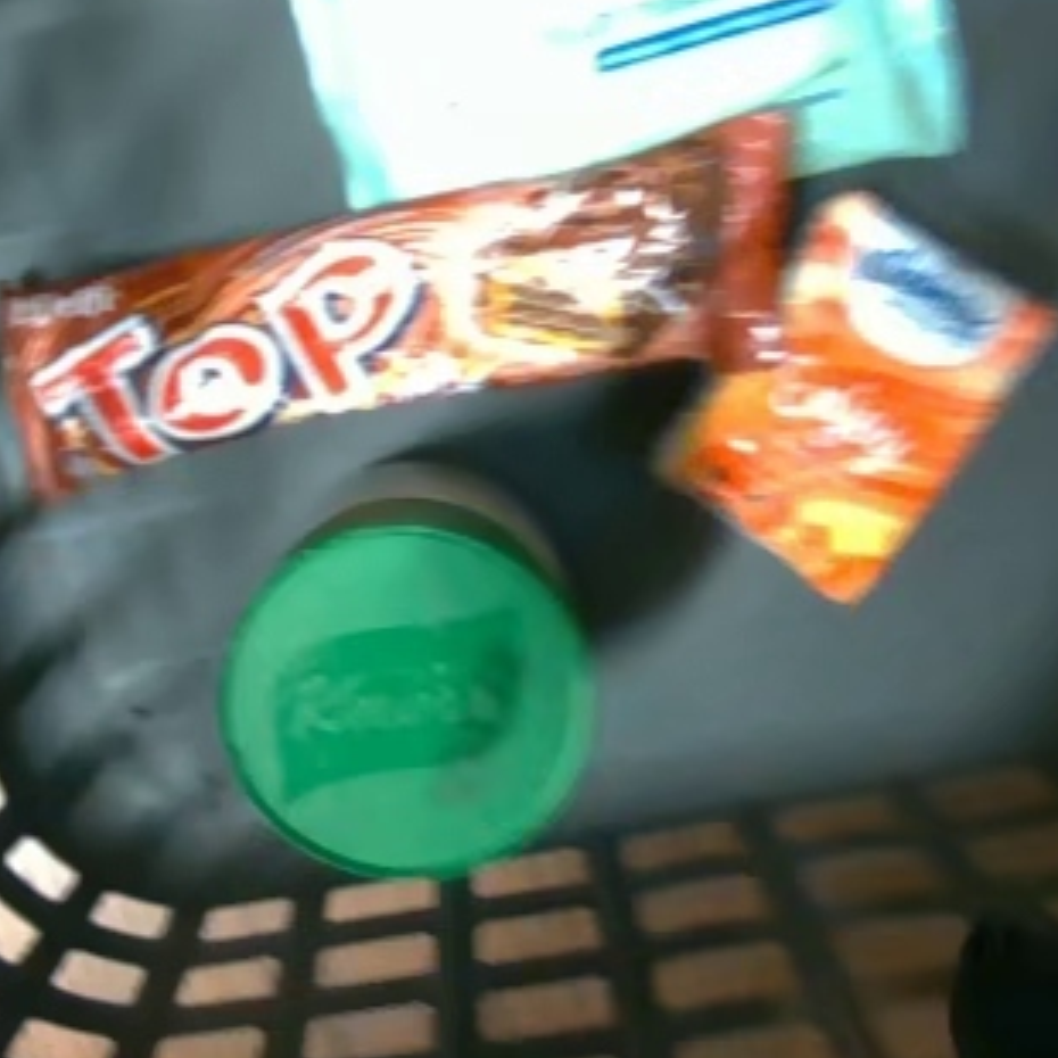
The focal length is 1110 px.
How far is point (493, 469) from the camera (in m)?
0.266
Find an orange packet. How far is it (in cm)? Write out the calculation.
Location: (817, 448)
Opposite edges: (752, 533), (950, 255)
Apparent size = sqrt((950 - 752)**2 + (533 - 255)**2) = 341 px
True size ~ 6.9 cm
Depth = focal length * true size / apparent size = 1110 * 6.9 / 341 = 22.5 cm
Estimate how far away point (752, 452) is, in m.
0.236
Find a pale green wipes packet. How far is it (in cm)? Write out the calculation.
Location: (506, 63)
Opposite edges: (315, 78), (960, 78)
Apparent size = 960 - 315 = 645 px
True size ~ 13.8 cm
Depth = focal length * true size / apparent size = 1110 * 13.8 / 645 = 23.7 cm
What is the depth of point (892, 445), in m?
0.234
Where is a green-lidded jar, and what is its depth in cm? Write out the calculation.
Location: (407, 677)
Opposite edges: (289, 561), (548, 819)
Apparent size = sqrt((548 - 289)**2 + (819 - 561)**2) = 366 px
True size ~ 6.3 cm
Depth = focal length * true size / apparent size = 1110 * 6.3 / 366 = 19.1 cm
